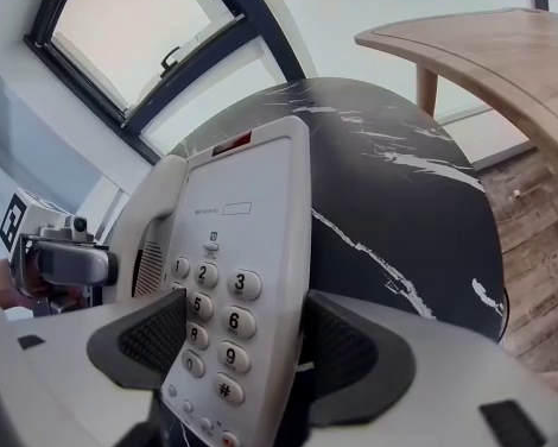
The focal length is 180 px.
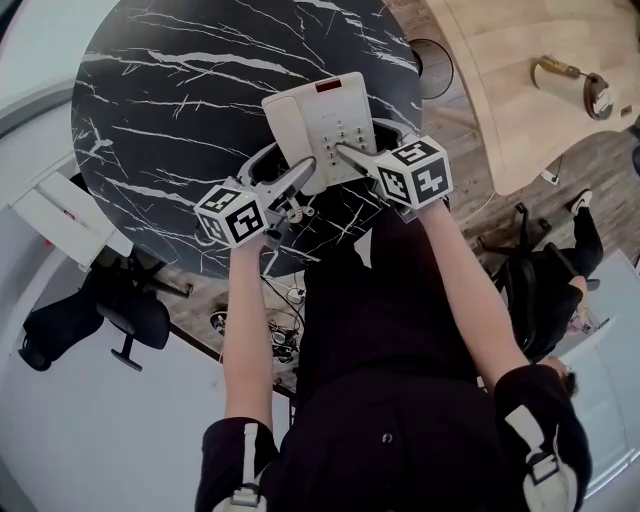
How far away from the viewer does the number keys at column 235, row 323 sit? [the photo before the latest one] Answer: approx. 8.0 centimetres
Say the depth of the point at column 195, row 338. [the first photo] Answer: approx. 9.9 centimetres
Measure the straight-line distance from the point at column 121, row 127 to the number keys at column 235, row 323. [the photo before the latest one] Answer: approx. 117.0 centimetres
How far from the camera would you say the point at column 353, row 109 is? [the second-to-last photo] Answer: approx. 18.8 centimetres
